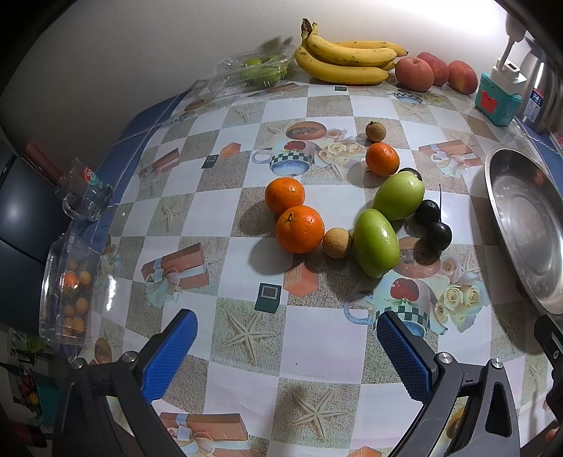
Is the spot at column 311, row 104 further back in the scene than the spot at column 293, row 258?
Yes

How much distance separates the camera from the spot at column 267, row 405? Tell me briefly.
Roughly 145mm.

Compute the depth of the spot at column 386, row 376 in camera coordinates. Tell me briefly.
Looks like 136mm.

